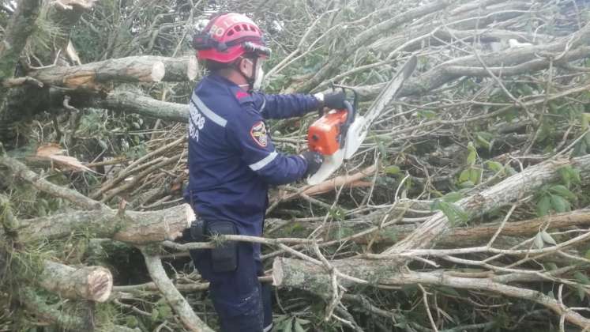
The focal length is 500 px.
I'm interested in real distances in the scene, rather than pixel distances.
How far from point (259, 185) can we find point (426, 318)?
46.8 inches

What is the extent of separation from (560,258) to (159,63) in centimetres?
214

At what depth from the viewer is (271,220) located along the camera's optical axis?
9.80ft

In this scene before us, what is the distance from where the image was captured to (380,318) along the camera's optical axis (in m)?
2.79

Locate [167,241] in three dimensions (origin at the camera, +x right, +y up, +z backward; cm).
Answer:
(-56, -33, -221)

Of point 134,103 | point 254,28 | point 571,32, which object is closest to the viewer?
point 254,28

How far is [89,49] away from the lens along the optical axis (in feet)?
15.3

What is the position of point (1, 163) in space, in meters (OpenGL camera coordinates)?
(-1.41, 0.01, -2.41)

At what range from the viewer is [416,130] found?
126 inches

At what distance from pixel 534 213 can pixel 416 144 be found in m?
0.89

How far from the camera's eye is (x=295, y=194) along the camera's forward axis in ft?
9.70

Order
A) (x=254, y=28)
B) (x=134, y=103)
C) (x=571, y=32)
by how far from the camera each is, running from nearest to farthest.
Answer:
(x=254, y=28)
(x=134, y=103)
(x=571, y=32)

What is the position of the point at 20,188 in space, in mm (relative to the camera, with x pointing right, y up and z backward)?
(-1298, -107, -2381)

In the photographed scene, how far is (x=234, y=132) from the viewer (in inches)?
85.4

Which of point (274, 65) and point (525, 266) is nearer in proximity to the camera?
point (525, 266)

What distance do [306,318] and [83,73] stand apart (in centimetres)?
171

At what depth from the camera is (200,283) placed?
267 cm

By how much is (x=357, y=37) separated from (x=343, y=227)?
1.39 meters

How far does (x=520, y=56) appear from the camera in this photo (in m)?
2.96

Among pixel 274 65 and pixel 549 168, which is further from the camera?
pixel 274 65

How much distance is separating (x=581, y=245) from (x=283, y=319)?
1.53 metres

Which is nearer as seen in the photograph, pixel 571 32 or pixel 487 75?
pixel 487 75

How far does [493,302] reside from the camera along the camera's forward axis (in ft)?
9.02
